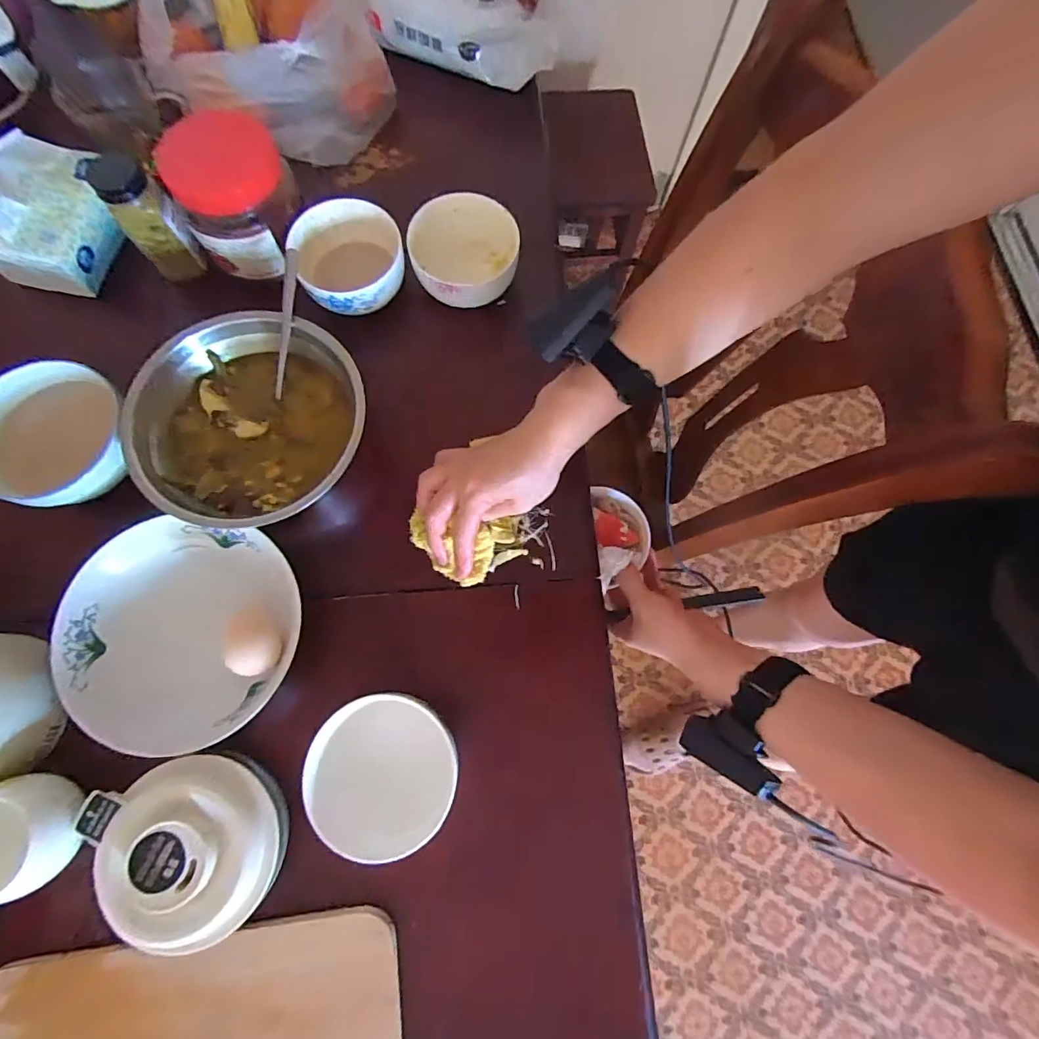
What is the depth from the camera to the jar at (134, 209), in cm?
45.6
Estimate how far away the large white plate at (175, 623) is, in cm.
40.5
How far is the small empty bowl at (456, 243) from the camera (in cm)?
48.7
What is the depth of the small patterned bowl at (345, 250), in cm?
48.7
